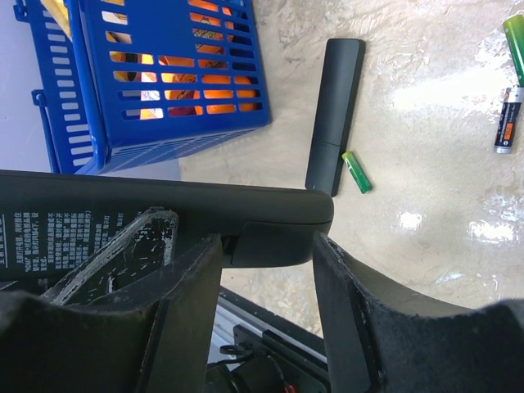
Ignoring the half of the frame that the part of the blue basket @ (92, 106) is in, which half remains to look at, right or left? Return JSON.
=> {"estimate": "right"}
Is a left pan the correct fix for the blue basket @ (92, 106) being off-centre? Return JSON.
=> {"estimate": "yes"}
